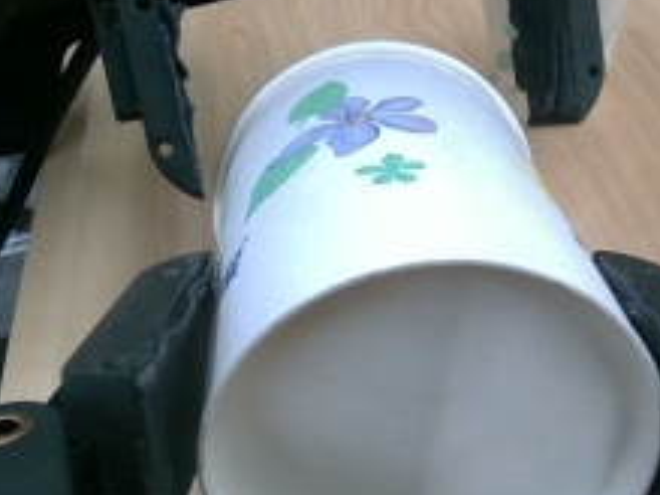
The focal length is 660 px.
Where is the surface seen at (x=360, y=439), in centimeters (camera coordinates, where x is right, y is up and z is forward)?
(0.3, -2.2, 7.3)

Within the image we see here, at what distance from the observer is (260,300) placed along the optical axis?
7.0cm

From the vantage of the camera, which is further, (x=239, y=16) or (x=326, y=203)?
(x=239, y=16)

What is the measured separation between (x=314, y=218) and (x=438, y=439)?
28mm

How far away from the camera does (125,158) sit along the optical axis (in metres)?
0.374

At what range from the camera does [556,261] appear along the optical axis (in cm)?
6.8

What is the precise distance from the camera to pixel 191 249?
0.315 m

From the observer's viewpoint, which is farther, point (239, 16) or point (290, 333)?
point (239, 16)

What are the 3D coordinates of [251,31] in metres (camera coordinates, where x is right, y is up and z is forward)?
(-0.052, 0.145, 0.446)

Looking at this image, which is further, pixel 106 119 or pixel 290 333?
pixel 106 119

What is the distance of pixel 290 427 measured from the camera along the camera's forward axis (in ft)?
0.238

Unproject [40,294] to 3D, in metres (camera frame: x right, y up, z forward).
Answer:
(-0.136, -0.022, 0.312)

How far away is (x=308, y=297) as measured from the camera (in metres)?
0.065

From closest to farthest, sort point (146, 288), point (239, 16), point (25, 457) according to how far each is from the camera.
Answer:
point (25, 457) → point (146, 288) → point (239, 16)

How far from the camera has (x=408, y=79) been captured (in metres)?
0.101

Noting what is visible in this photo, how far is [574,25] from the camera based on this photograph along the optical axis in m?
0.145

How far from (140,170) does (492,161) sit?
307 mm

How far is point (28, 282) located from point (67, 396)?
277mm

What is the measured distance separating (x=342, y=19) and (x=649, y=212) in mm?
245

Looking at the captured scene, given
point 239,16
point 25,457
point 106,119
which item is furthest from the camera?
point 239,16

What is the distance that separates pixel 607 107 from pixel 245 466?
1.035 feet

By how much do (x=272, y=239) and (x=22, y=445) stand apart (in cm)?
3.3

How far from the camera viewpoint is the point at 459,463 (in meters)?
0.074
